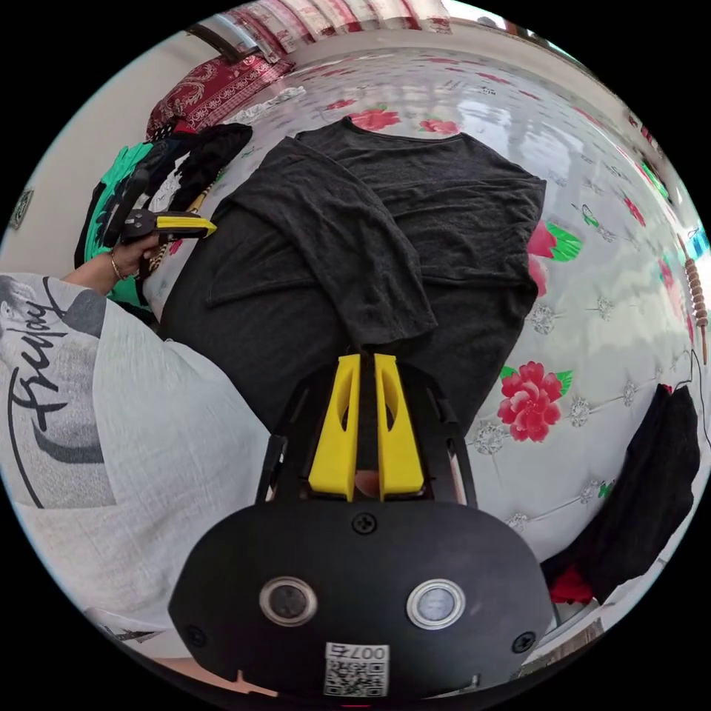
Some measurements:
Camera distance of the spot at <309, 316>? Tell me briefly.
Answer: 23.3 cm or so.
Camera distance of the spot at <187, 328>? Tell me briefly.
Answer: 29.7 cm or so.
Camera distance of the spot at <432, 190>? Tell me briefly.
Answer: 19.9 cm or so.
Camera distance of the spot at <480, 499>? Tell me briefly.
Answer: 17.1 cm or so.
